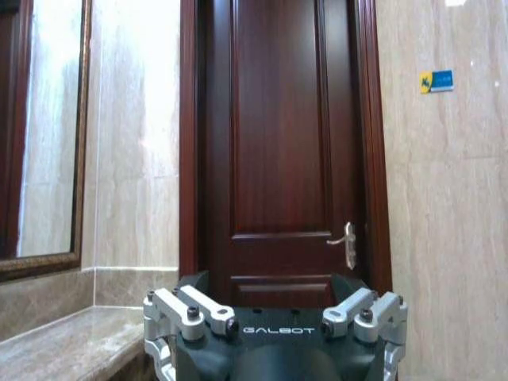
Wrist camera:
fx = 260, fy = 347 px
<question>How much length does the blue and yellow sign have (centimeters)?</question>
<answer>about 13.1 cm</answer>
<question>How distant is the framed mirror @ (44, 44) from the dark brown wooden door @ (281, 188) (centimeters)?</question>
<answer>about 129.5 cm</answer>
